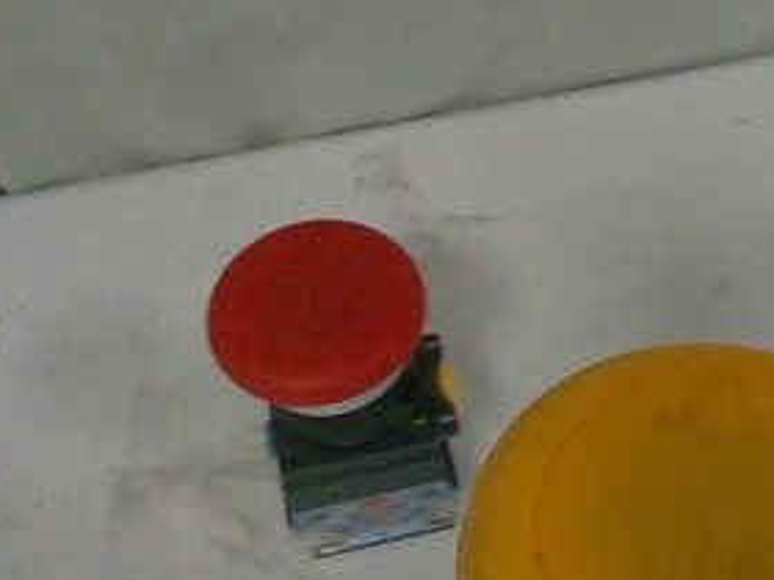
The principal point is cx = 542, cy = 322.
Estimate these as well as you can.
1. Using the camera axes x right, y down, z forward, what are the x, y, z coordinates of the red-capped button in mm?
(-39, -3, 190)
